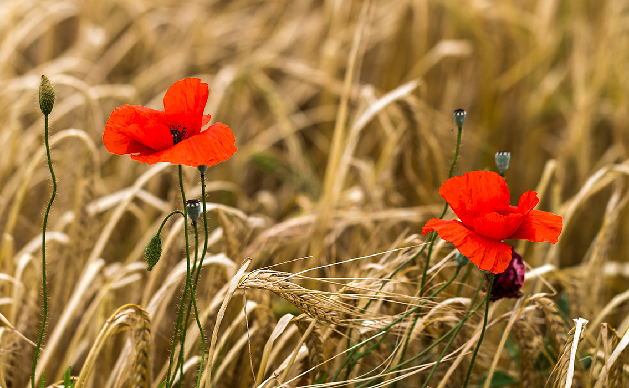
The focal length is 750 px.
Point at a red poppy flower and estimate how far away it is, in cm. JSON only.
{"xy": [490, 219], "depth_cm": 37.6}
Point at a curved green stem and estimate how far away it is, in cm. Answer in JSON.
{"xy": [44, 254], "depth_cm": 37.8}
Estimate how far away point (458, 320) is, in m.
0.51
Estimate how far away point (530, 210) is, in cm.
38.8
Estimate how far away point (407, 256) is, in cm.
50.8
